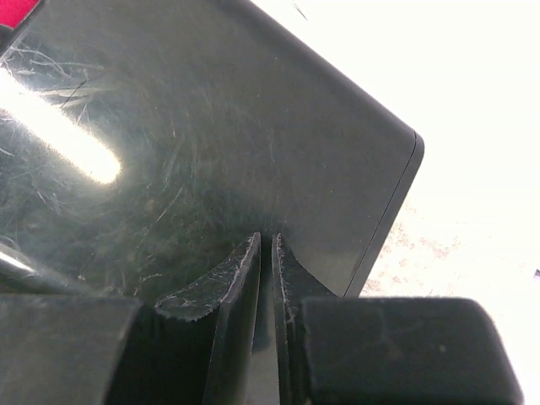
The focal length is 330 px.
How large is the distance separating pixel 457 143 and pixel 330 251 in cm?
35.4

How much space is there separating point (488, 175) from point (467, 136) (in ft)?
0.209

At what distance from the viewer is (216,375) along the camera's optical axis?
7.8cm

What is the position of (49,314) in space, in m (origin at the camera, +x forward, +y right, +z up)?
(0.033, -0.023, -0.012)

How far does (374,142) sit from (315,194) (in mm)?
45

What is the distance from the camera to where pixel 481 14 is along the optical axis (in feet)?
1.363

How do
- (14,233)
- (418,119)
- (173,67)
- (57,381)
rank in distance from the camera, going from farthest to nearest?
1. (418,119)
2. (173,67)
3. (14,233)
4. (57,381)

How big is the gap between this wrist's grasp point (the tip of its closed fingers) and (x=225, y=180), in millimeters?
33

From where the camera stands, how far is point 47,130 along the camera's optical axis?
0.129m

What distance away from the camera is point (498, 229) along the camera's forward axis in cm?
44.9

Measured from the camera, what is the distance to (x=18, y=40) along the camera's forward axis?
0.421 feet

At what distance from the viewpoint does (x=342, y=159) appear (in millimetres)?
170

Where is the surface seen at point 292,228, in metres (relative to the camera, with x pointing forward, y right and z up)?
(0.159, 0.008, -0.013)

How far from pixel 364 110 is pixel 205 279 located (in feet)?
0.420

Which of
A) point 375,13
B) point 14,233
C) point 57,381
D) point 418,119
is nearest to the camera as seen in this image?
point 57,381

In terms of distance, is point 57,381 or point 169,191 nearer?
point 57,381

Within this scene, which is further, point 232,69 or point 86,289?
point 232,69

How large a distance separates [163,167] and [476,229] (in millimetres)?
433

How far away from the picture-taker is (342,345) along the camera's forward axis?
0.035 meters

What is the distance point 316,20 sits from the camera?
1.253ft

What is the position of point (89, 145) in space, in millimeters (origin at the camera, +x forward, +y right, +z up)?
(134, -76, 22)

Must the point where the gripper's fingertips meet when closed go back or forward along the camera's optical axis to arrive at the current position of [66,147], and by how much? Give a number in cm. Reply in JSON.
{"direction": "back", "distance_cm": 1.8}

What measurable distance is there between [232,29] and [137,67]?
4.8cm

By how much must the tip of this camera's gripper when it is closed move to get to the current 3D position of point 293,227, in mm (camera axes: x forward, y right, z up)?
(10, 13, 6)

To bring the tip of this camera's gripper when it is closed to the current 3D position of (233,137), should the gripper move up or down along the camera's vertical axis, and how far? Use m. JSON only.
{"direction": "up", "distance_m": 0.048}

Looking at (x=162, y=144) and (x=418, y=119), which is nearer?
(x=162, y=144)

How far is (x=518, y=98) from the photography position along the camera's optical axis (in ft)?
1.437
